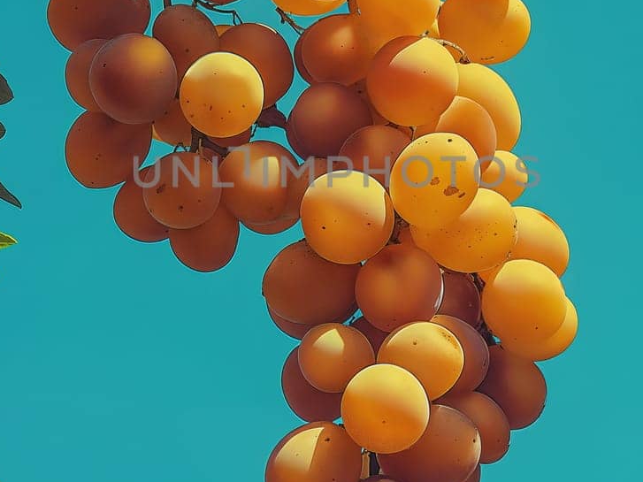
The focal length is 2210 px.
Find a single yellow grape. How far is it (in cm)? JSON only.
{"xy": [472, 235], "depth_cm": 45.9}
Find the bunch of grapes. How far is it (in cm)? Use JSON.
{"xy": [348, 153], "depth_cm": 46.4}
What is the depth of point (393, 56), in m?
0.459
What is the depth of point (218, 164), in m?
0.471
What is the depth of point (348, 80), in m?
0.475
